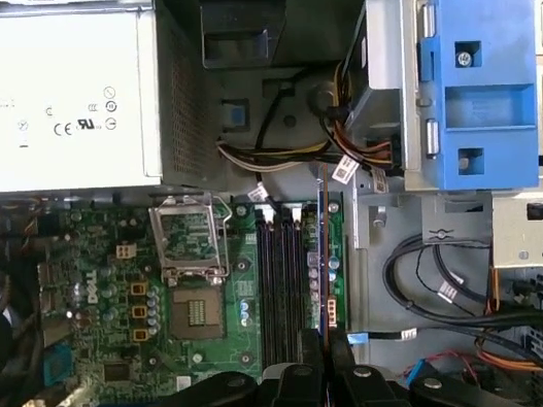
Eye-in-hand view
Prompt: What's the distance from my viewpoint to the silver power supply near <59, 88>, in m? Round it. Use a full sentence.
Response: The camera is separated from the silver power supply near <59, 88> by 0.19 metres.

Prompt: What's the 3D distance the green motherboard near <100, 306> to the blue bracket near <480, 88>, in m? Round it. Use a full sentence.
Response: In the real scene, the green motherboard near <100, 306> and the blue bracket near <480, 88> are separated by 0.31 metres, point to point.

Prompt: Which has the larger depth value, the blue bracket near <480, 88> or the spot at pixel <368, 183>? Use a full sentence.
Response: Of the blue bracket near <480, 88> and the spot at pixel <368, 183>, the one sitting further away is the spot at pixel <368, 183>.

Prompt: Depth to the green motherboard near <100, 306>, please. Give it in m. Round it. Use a full sentence.
Response: The distance from the camera to the green motherboard near <100, 306> is 0.33 metres.

